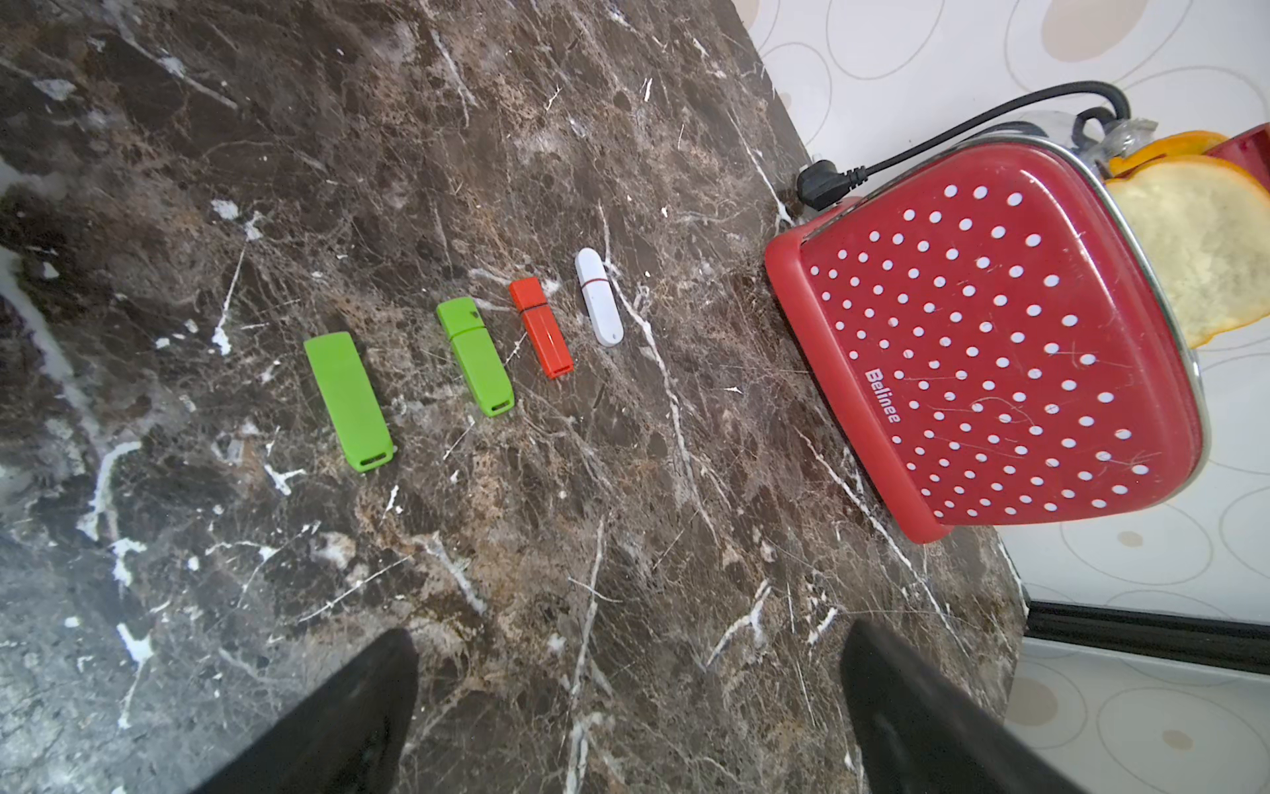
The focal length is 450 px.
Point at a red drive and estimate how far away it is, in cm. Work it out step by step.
Pixel: (542, 337)
Opposite edges: (521, 280), (562, 375)
Size in the image = √((562 − 521)² + (375 − 280)²) = 103 px
True size ≈ 5.6 cm
Depth = focal length × true size / size in the image = 450 × 5.6 / 103 = 24.5 cm
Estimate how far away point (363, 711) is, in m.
0.077
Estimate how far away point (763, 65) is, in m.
0.469
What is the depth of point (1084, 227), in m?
0.239
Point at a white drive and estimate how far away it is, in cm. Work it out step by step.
Pixel: (599, 296)
Opposite edges: (584, 248), (613, 346)
Size in the image = √((613 − 584)² + (346 − 248)²) = 102 px
True size ≈ 6.1 cm
Depth = focal length × true size / size in the image = 450 × 6.1 / 102 = 26.9 cm
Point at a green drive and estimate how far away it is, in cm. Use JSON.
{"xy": [351, 402], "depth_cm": 19.4}
